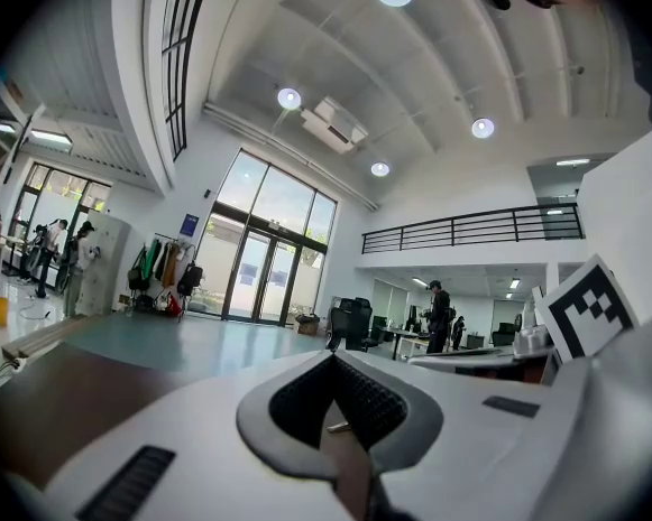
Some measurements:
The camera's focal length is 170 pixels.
**Question:** i need the depth for the surface at <222, 138>
I need it in centimeters.
**Answer:** 348 cm

**Question:** The surface at <207, 224> or the surface at <403, 204>, which one's closer?
**Answer:** the surface at <207, 224>

**Question:** camera to the surface at <395, 128> distance pls
I need it in centimeters.
**Answer:** 408 cm

**Question:** The surface at <222, 138> to the surface at <349, 268>, how far? I need it in centimeters.
**Answer:** 542 cm

